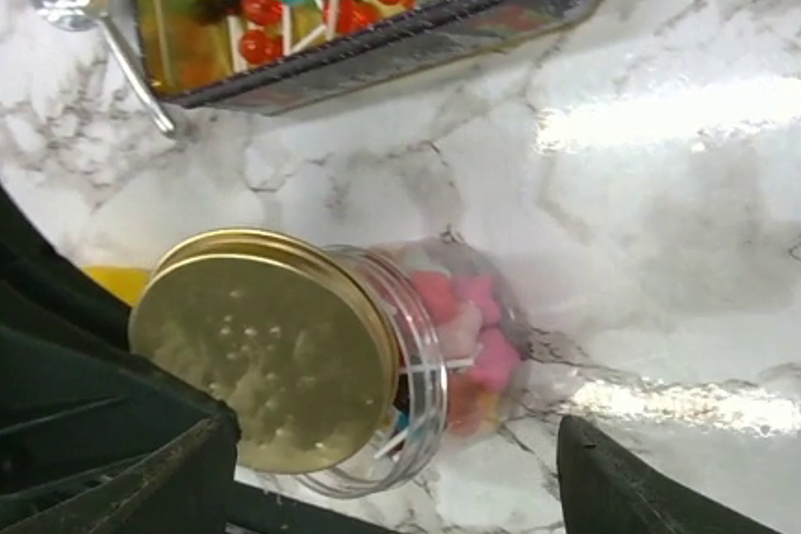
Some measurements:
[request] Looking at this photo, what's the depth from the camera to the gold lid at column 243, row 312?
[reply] Its depth is about 21.1 cm.
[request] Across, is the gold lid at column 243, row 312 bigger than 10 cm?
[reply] No.
